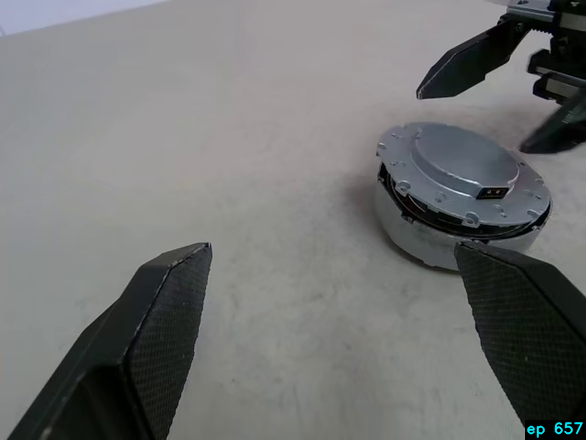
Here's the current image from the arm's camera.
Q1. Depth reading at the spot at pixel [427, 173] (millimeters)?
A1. 183 mm

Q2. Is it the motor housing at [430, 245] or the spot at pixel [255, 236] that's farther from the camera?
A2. The spot at pixel [255, 236]

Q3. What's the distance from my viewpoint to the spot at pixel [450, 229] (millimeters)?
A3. 170 mm

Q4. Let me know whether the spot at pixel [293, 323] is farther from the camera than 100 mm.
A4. Yes

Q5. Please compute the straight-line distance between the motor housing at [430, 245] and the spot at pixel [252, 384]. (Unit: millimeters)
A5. 107 mm

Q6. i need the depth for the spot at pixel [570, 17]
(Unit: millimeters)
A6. 179 mm

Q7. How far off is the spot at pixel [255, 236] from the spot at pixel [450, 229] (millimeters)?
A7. 106 mm

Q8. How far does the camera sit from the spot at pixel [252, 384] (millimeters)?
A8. 153 mm

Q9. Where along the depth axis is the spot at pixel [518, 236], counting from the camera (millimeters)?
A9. 168 mm

